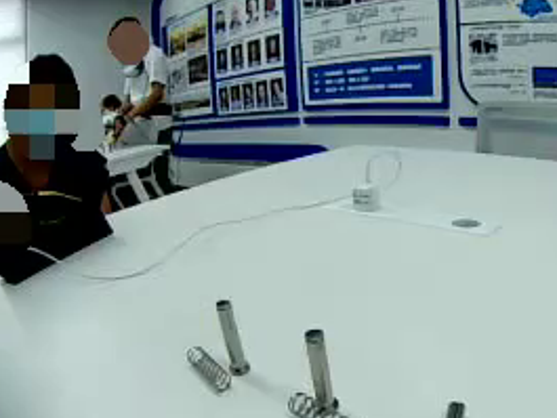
### Is point column 370, row 95 farther from the camera than point column 221, row 55, or is it the other way around?
Point column 221, row 55.

### Of the two, point column 490, row 24 and point column 91, row 410, which one is farther back?
Point column 490, row 24.

### Judge whether point column 354, row 335 lies more than 0.22m away from the camera. True or false?
True.

### Who's farther from the camera here, point column 503, row 91 or point column 192, row 127?
Point column 192, row 127.

### What's the length of the vector from point column 490, row 24 to point column 503, row 91?
0.38m.

### How far are point column 354, row 335 and point column 221, row 55 from each other?
3.80m.

